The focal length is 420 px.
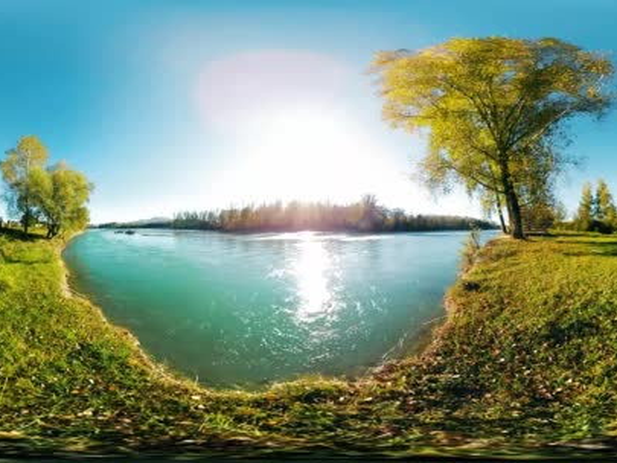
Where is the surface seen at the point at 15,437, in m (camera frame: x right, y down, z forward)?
(-2.77, 1.95, 3.97)

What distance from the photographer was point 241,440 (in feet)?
13.1

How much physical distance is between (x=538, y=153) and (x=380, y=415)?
10.7 metres

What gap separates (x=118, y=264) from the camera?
524 inches

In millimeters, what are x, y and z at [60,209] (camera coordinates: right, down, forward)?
(-5491, -487, 9286)

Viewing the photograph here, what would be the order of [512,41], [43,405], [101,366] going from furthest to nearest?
1. [512,41]
2. [101,366]
3. [43,405]

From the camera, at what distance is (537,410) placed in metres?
4.98

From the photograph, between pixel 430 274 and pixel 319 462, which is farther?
pixel 430 274

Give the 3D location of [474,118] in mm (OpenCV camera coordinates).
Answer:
(5915, -4035, 14902)

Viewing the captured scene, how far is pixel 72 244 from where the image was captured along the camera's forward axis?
1239 centimetres

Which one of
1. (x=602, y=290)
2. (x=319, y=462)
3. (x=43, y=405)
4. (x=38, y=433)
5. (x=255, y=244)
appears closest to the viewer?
(x=319, y=462)

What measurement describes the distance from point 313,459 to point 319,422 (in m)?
1.32

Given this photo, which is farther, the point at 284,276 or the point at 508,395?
the point at 284,276

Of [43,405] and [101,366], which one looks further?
[101,366]

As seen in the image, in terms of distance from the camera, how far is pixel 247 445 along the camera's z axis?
3.89 meters

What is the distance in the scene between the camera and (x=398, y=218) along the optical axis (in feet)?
49.8

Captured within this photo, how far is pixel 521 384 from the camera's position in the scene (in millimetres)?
5794

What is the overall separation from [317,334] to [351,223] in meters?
8.93

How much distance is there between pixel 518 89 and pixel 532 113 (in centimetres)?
92

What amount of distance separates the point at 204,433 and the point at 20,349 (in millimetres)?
4110

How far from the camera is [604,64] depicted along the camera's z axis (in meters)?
9.88

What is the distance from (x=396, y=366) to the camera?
22.8 feet

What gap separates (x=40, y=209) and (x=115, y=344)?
14.0 feet
